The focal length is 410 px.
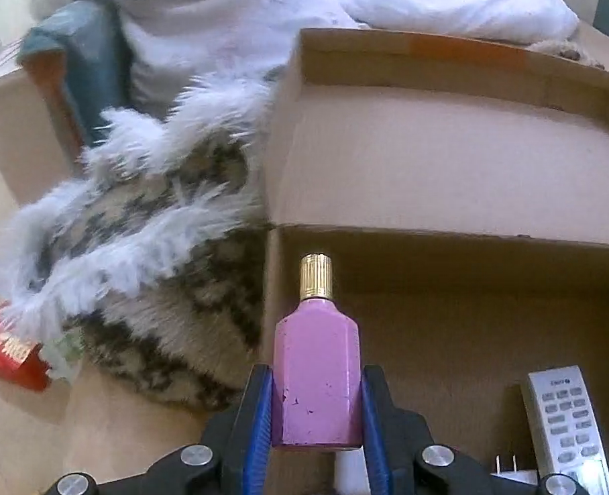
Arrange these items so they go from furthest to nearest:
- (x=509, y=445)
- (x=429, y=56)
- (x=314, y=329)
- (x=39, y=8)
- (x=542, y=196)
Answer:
1. (x=39, y=8)
2. (x=429, y=56)
3. (x=509, y=445)
4. (x=542, y=196)
5. (x=314, y=329)

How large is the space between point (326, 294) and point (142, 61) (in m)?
0.444

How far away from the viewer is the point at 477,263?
21.6 cm

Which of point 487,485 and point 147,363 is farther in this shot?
point 147,363

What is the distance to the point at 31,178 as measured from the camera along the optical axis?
0.748 m

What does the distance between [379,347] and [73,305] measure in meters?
0.215

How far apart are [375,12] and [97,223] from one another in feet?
2.346

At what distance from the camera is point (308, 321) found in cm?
11.5

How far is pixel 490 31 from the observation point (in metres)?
0.816

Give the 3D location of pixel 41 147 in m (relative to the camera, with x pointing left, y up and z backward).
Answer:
(0.525, 0.204, -0.686)

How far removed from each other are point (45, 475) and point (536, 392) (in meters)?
0.865

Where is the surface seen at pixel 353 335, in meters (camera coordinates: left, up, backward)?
(-0.014, -0.025, -0.115)

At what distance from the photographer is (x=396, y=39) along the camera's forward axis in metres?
0.286

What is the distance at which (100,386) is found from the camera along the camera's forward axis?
0.296m

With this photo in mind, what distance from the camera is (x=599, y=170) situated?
23.0 centimetres

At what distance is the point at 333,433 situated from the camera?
0.100 m

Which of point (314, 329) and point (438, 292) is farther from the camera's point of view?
point (438, 292)

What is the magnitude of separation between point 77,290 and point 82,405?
10.6 centimetres

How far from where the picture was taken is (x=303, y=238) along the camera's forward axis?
199 mm

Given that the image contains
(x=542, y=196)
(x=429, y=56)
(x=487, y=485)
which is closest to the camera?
(x=487, y=485)

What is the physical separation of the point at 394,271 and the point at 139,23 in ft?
1.453

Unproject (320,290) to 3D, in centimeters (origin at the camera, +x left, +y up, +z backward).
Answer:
(-0.5, -1.3, -12.2)

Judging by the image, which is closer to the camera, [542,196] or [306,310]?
[306,310]
